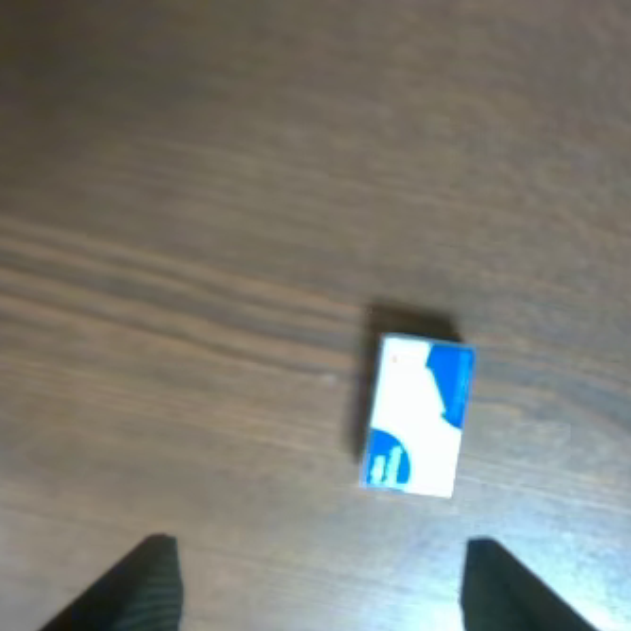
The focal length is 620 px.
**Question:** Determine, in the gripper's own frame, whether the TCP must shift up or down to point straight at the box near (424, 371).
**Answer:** down

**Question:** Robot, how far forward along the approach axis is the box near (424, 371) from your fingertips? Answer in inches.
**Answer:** around 4.2 inches

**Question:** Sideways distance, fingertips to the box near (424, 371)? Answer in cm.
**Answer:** 3.2 centimeters right

